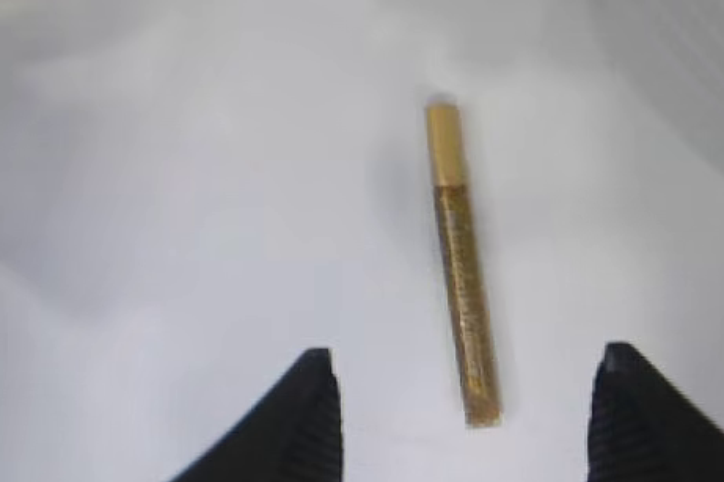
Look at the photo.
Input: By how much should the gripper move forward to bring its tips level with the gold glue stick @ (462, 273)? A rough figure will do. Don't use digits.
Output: six inches
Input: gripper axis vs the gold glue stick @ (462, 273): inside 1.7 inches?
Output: no
